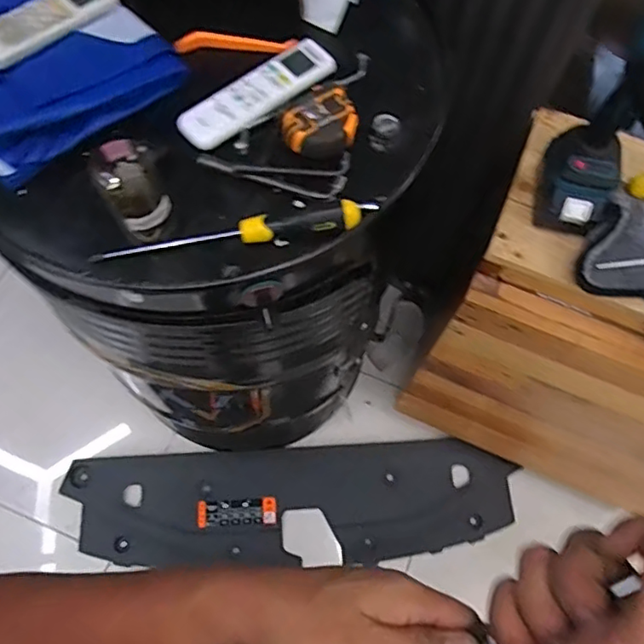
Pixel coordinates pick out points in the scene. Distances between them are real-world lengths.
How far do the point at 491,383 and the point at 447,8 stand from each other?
0.577 m

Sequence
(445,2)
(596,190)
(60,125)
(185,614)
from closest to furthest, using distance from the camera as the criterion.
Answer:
(185,614) < (60,125) < (596,190) < (445,2)

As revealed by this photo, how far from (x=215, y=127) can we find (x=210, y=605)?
1.481 feet

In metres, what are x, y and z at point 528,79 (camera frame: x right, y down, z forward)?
(0.301, -0.354, 0.837)

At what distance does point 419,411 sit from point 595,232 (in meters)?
0.658

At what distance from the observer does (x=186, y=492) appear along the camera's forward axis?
1.301m

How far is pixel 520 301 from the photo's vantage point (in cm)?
75.3

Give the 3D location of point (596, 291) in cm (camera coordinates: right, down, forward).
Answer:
(33.9, -3.7, 70.7)

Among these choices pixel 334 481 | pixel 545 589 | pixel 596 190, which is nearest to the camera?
pixel 545 589

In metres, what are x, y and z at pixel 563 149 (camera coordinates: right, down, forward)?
(0.291, -0.208, 0.691)

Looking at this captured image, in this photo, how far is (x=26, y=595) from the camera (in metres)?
0.295

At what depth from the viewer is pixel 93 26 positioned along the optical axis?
0.636 meters

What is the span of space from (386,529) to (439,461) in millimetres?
197

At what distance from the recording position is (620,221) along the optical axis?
680 millimetres

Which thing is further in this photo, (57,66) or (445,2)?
(445,2)

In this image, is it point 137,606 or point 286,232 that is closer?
point 137,606

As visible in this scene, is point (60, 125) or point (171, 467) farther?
point (171, 467)

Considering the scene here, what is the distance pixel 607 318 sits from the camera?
718 millimetres

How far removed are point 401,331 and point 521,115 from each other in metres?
0.645

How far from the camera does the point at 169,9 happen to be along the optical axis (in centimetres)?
65.2

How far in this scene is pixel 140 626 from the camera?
0.930 ft

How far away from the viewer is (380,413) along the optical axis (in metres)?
1.409

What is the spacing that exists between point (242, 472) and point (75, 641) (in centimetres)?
104.3
